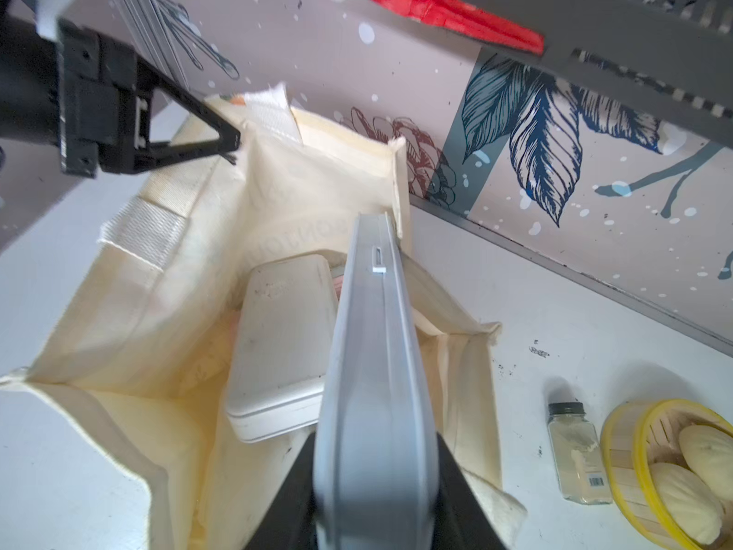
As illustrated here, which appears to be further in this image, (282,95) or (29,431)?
(29,431)

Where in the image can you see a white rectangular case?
(278, 354)

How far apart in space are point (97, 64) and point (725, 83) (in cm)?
34.9

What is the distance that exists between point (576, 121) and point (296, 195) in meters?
0.37

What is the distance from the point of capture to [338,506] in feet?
0.21

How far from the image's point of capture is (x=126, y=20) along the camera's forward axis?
1.732ft

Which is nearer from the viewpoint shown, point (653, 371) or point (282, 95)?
point (282, 95)

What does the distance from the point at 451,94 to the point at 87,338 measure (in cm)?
47.7

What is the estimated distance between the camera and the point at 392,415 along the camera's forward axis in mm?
76

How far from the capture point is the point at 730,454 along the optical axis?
366 mm

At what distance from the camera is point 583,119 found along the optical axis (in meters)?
0.38

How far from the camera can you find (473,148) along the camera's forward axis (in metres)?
0.48

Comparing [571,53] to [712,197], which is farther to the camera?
[712,197]

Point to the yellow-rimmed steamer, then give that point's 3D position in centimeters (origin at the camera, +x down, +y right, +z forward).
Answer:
(623, 442), at (20.5, 33.8, 39.9)

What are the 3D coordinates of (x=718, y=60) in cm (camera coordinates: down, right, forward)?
(-11.6, 20.4, 17.2)

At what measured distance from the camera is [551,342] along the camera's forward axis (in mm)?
483

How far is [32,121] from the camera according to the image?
162mm

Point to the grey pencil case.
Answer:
(372,333)

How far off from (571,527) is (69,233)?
804mm

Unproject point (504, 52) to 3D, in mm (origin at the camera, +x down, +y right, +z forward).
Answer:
(-157, 104, 229)
